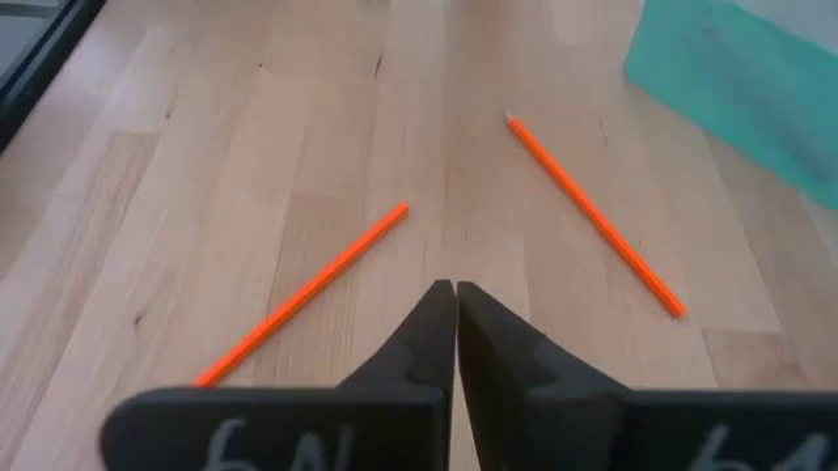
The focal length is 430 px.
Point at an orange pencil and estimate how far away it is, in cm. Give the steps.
Position in the image: (557, 172)
Endpoints: (504, 111), (683, 315)
Span in pixels = √((683 - 504)² + (315 - 111)²) = 271 px
Physical span ≈ 17.2 cm
Distance from the camera = focal length · physical span / span in pixels = 430 · 17.2 / 271 = 27.3 cm
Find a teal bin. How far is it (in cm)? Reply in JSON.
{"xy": [735, 59], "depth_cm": 26.9}
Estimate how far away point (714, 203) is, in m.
0.274
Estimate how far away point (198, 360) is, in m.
0.210
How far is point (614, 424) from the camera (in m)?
0.038
